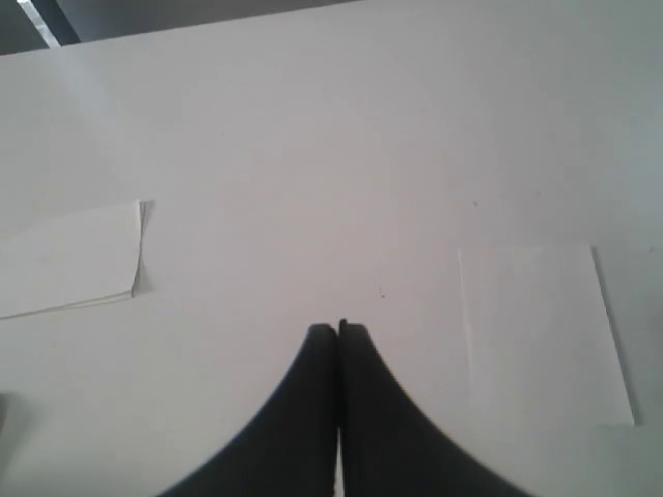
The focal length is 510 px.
Input: What's the distance to the spot at (391, 343) from the camera position? Answer in centimeters. Reply in plain English.
Output: 39.6 cm.
Input: So how far away from us is the spot at (161, 115) in this picture? Answer in centimeters. Reply in plain English.
Output: Estimated at 58.0 cm.
Input: Estimate the distance that separates the spot at (508, 257) and the spot at (288, 431). Answer in centimeters. Reply in plain English.
Output: Somewhere around 38.3 cm.
Input: Measure the spot at (391, 343) to the spot at (496, 345), straight line. Answer in centimeters. Reply in plain English.
Output: It comes to 7.9 cm.
Input: In this image, is the spot at (508, 257) over 90 cm away from the camera? Reply YES or NO.
Output: NO
Input: Identify whichever of the spot at (65, 66) and the spot at (496, 345) lies farther from the camera. Reply in plain English.
Output: The spot at (65, 66) lies farther out.
Input: The spot at (462, 17) vs the spot at (288, 431): how much deeper into the scene is the first? Answer in centimeters. Reply in plain English.
Output: Around 54.8 cm deeper.
